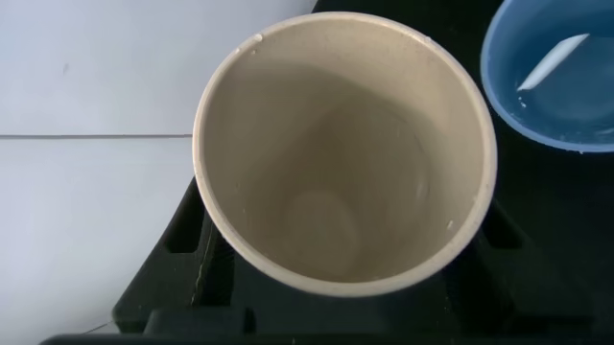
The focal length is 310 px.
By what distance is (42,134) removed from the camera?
28.5 centimetres

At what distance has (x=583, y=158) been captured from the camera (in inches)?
7.15

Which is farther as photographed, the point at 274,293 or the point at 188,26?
the point at 274,293

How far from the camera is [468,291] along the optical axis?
0.082 meters

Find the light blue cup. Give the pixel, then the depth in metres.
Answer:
(556, 78), 0.191 metres

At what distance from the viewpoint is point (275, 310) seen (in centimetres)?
37.2

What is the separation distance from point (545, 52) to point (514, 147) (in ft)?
0.195

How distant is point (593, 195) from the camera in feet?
0.591

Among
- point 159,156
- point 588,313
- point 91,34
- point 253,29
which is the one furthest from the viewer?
point 159,156

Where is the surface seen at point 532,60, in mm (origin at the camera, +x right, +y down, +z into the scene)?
(145, -69, 191)

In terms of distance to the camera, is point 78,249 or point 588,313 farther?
point 78,249

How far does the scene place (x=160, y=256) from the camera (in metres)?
0.077

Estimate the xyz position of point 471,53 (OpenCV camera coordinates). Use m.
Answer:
(0.119, -0.082, 0.214)

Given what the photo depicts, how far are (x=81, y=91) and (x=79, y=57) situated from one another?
0.032 metres

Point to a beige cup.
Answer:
[345,152]

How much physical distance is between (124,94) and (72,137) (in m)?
0.067

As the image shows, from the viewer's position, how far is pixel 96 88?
11.13 inches

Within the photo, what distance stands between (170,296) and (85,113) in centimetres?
29.9

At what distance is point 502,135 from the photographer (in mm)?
207
